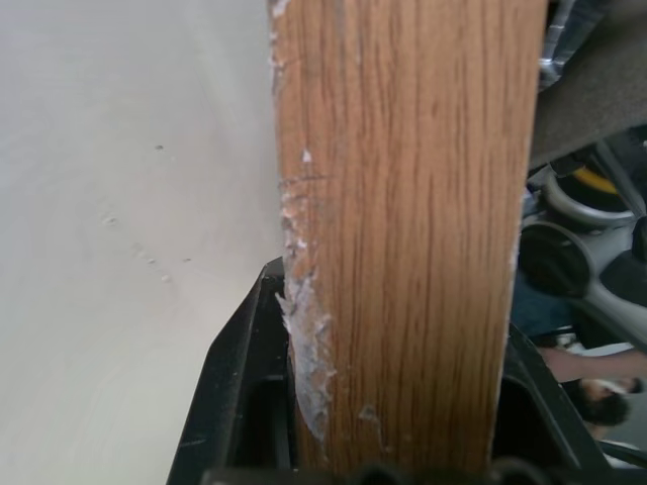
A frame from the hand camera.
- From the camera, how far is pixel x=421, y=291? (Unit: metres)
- I'd estimate 0.06 metres.
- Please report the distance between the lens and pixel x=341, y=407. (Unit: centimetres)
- Around 6 centimetres.
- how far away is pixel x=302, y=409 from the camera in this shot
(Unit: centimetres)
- 6 centimetres, roughly.
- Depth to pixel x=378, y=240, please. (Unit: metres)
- I'd say 0.06 metres.
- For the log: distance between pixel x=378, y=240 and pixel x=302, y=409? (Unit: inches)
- roughly 1 inch
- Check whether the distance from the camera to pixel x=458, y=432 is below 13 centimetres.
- Yep.
